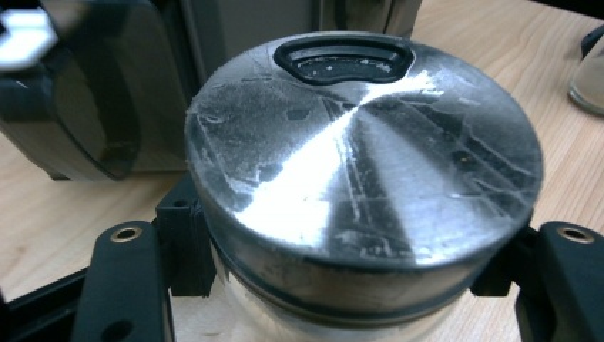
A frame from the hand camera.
(1) the spot at pixel (483, 318) further from lens than the spot at pixel (581, 29)
Yes or no?
Solution: no
(2) What's the distance from my viewpoint to the spot at pixel (569, 34)? A rough figure will do.
Solution: 0.34 meters
(3) dist the spot at pixel (564, 197) to the spot at pixel (43, 255)? A rough figure will do.
Solution: 0.30 meters
(4) Would the spot at pixel (564, 197) be farther from the viewpoint than the spot at pixel (536, 93)? Yes or no?
Solution: no
(5) At what distance from the camera does the spot at pixel (480, 322) appear? A rough figure will do.
Solution: 0.14 meters
(6) What's the range from the camera to the spot at pixel (43, 255)? A rough figure will do.
Solution: 0.16 meters
(7) Now find how far the spot at pixel (581, 29) is from the spot at pixel (480, 322). A rough figure will do.
Solution: 0.39 meters
